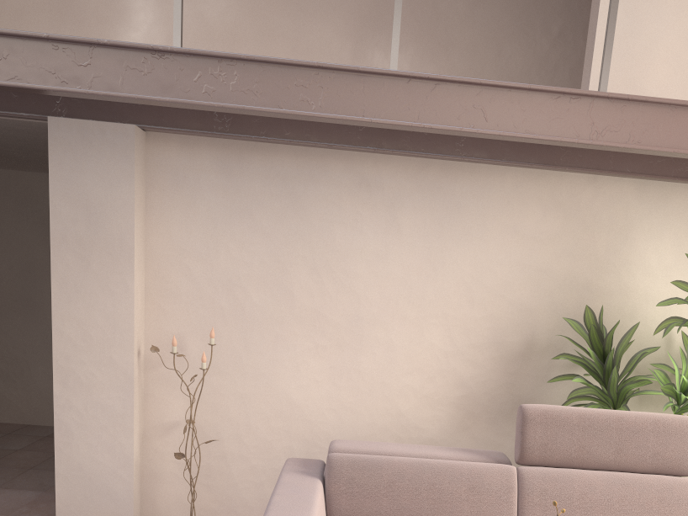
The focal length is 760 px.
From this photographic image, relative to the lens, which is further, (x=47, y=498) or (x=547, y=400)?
(x=47, y=498)

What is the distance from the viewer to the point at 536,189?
13.4 feet

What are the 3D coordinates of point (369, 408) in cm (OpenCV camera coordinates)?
(13, 79, 406)

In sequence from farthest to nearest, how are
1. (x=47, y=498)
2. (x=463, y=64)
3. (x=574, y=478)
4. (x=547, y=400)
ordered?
1. (x=463, y=64)
2. (x=47, y=498)
3. (x=547, y=400)
4. (x=574, y=478)

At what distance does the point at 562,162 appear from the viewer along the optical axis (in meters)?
4.06

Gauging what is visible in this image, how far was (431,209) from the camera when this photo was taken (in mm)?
4086

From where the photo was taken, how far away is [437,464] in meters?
3.07

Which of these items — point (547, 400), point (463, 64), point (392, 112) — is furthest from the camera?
point (463, 64)

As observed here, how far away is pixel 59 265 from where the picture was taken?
393 cm

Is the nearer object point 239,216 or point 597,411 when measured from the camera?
point 597,411

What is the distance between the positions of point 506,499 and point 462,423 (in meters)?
1.07

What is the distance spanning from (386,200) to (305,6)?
2382 millimetres

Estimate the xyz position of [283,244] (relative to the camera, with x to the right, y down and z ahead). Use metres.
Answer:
(-0.31, -0.06, 4.09)

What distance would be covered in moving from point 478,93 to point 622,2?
1.31 m

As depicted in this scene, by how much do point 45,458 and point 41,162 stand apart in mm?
2059

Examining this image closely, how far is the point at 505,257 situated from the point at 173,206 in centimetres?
170

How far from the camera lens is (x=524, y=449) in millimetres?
3098

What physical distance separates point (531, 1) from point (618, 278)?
263 cm

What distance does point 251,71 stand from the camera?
3407 mm

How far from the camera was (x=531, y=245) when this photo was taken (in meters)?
4.07

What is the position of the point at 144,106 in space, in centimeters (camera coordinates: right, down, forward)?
(-96, -70, 411)

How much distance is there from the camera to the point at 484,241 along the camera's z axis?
4075mm

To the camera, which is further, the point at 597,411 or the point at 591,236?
the point at 591,236
